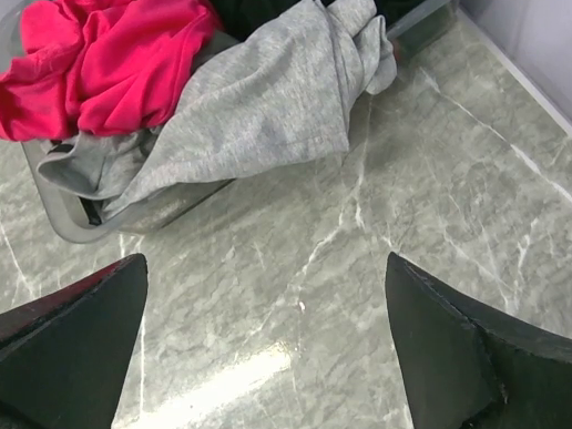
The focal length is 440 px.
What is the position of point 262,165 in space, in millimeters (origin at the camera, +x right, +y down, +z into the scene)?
(-17, -35, 317)

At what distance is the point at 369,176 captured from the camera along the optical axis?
1.283 feet

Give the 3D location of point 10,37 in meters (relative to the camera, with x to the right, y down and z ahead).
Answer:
(-0.288, -0.185, 0.445)

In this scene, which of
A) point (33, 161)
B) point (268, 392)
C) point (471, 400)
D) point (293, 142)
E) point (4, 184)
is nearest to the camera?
point (471, 400)

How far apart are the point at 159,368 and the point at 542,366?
1.251 ft

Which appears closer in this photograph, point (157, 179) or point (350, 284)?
point (157, 179)

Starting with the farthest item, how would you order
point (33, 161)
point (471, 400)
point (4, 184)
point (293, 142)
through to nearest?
point (4, 184)
point (33, 161)
point (293, 142)
point (471, 400)

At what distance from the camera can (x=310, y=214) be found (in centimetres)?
39.6

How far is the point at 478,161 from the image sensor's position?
369mm

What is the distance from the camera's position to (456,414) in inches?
3.56

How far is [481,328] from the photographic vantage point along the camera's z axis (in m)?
0.09

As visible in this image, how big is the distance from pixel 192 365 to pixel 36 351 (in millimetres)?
321

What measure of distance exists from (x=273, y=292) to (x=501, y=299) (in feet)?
0.60

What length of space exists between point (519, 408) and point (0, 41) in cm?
54.9

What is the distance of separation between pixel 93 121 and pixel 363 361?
290mm

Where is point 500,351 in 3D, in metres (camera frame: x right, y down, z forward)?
(0.036, 0.023, 0.073)

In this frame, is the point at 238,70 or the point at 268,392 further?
the point at 268,392

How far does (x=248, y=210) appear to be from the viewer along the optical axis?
41.4cm

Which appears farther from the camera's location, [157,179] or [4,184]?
[4,184]

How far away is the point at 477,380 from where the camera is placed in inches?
3.18

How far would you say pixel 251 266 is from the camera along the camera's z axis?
0.40m

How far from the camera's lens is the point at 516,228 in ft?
1.14

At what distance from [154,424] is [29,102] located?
0.29m
